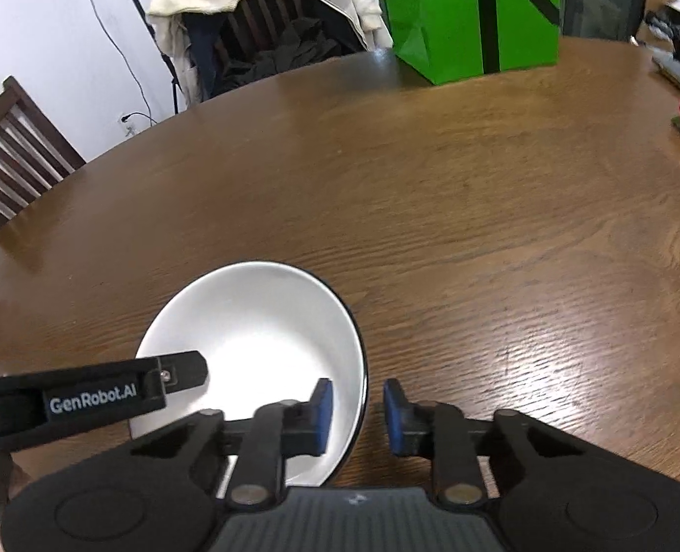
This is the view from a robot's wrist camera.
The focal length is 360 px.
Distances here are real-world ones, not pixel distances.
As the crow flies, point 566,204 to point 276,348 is two hundred fourteen millimetres.
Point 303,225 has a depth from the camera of two hundred sixty millimetres.
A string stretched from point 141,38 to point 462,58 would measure one thousand four hundred thirty-six millimetres.
